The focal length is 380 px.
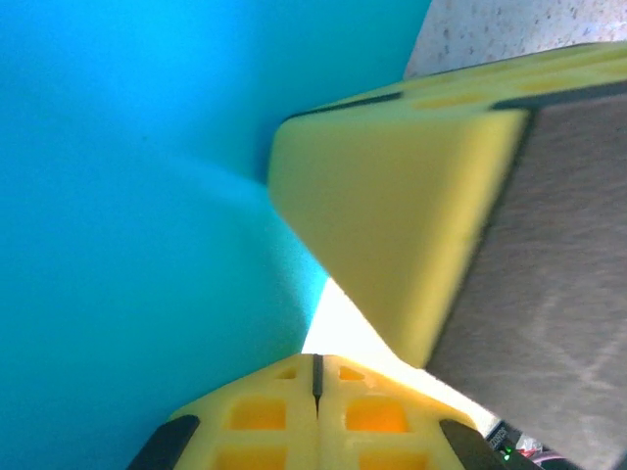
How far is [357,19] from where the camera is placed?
0.073m

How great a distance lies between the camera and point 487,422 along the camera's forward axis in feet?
1.037

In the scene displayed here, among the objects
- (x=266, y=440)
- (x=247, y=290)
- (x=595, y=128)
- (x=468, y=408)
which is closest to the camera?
(x=595, y=128)

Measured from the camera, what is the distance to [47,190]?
48mm

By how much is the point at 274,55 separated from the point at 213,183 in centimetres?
2.4

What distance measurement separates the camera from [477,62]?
11.1 cm

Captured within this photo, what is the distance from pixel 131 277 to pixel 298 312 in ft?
0.136

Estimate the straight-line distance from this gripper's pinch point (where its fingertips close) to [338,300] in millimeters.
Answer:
20

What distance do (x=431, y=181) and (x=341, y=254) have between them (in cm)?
1.9

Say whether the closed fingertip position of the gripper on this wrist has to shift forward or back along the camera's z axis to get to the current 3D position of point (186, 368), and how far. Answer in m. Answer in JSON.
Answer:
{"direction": "back", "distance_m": 0.020}

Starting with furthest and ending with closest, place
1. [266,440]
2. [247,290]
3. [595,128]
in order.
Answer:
[247,290] > [266,440] > [595,128]

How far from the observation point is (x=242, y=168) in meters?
0.066

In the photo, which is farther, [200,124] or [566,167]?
[200,124]

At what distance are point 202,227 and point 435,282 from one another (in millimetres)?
40

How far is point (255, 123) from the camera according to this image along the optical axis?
65mm

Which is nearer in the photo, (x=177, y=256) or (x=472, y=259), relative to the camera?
(x=472, y=259)

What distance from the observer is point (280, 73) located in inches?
2.58

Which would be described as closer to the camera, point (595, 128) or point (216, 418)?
point (595, 128)

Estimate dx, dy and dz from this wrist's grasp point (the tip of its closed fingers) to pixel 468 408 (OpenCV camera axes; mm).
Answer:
(103, 83, 160)

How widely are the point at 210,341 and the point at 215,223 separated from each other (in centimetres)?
2.4

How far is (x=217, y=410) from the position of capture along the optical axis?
6.5 cm

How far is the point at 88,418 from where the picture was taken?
0.209 feet

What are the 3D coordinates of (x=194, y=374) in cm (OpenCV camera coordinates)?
(-2.3, 2.8, 7.5)

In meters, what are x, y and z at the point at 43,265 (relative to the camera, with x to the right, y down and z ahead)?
(-0.036, 0.004, 0.051)

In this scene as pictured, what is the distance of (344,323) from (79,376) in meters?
0.068

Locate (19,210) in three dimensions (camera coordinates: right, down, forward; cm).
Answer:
(-3.6, -0.3, 4.7)

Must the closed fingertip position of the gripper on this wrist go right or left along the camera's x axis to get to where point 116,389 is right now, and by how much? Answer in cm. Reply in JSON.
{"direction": "left", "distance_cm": 3.5}
